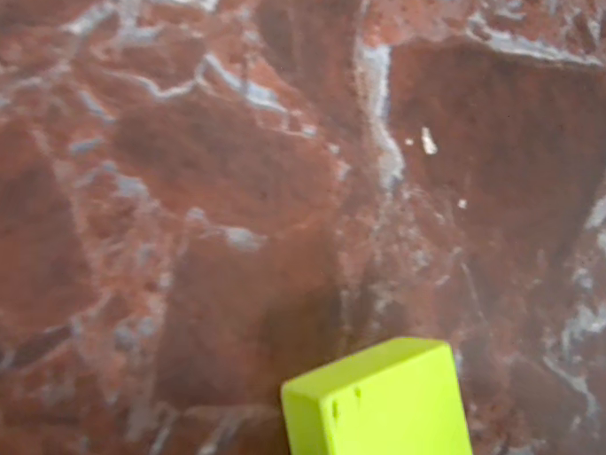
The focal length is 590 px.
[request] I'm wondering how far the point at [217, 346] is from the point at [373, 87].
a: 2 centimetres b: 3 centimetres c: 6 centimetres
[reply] c
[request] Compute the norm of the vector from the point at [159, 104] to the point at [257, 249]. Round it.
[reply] 3 centimetres
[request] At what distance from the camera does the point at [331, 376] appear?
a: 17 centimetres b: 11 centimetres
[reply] b
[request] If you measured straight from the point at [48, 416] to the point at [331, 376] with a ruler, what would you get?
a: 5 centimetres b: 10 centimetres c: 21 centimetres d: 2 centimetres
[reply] a
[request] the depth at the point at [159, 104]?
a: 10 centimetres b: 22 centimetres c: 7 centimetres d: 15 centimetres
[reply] a
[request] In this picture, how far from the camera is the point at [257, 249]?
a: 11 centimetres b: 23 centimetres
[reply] a
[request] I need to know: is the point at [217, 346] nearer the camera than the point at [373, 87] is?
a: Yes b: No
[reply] a
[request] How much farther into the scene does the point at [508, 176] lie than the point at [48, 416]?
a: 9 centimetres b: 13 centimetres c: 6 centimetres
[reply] c
